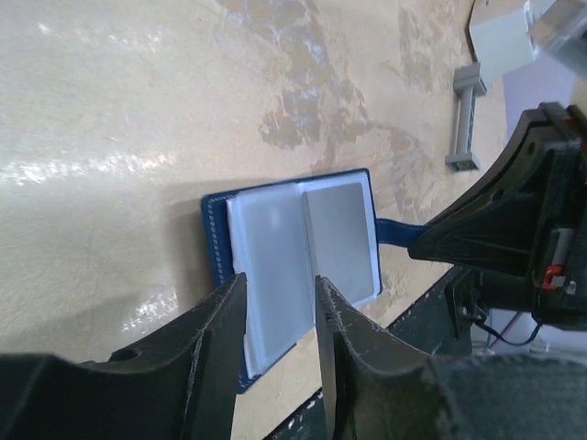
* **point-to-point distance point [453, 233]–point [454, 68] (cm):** 31
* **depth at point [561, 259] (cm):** 21
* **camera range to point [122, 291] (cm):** 16
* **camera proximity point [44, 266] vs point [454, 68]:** point [44, 266]
